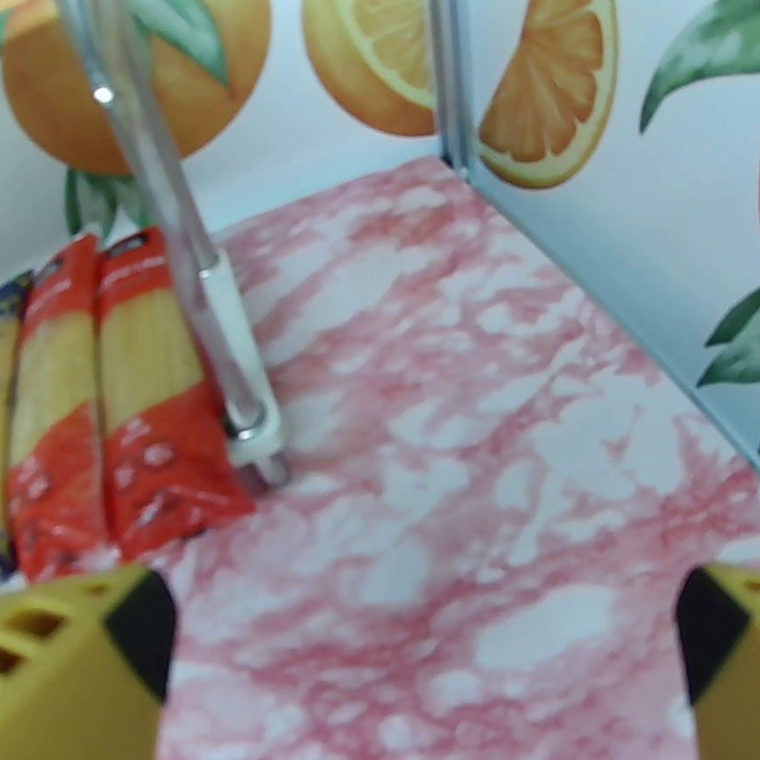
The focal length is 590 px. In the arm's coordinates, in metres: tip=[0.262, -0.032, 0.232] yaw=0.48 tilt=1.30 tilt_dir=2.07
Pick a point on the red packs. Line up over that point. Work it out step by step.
Red packs: at (149, 395)
Going straight down, the gripper lands at: (466, 745)
Gap right in the picture ≈ -0.163 m
Gap up in the picture ≈ 0.158 m
Picture right, in the arm's axes = (cos(yaw), sin(yaw)) = (cos(0.48), sin(0.48)) = (0.887, 0.462)
Picture up, in the arm's axes = (-sin(yaw), cos(yaw)) = (-0.462, 0.887)
Move = gap right × picture right + gap up × picture up = -0.163 × (0.887, 0.462) + 0.158 × (-0.462, 0.887) = (-0.218, 0.065) m
Target = tip + move = (0.262, -0.032) + (-0.218, 0.065) = (0.044, 0.033) m
Length of the move = √((-0.218)² + 0.065²) = 0.227 m
Lined up before moving (within 0.02 m)? 0.227 ≥ 0.02, so no
